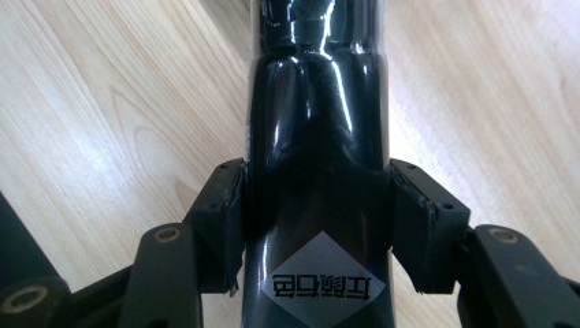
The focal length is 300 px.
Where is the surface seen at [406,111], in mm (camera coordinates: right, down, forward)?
(72, -32, 183)

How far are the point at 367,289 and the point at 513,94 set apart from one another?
0.174 m

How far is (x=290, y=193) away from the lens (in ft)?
0.246

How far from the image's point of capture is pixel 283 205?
0.249ft

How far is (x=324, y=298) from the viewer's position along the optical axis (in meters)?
0.076

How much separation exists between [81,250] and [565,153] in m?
0.312

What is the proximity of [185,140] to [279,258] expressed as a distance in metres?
0.134

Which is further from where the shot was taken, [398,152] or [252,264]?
[398,152]

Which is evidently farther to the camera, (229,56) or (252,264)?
(229,56)

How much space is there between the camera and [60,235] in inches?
7.60

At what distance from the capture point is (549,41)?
0.179 metres

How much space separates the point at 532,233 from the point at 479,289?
0.168m

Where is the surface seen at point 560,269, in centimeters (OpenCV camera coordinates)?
(16.9, 6.7, 18.5)

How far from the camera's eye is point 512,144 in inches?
7.17

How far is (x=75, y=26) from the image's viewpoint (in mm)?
187

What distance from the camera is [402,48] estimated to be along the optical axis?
181 millimetres
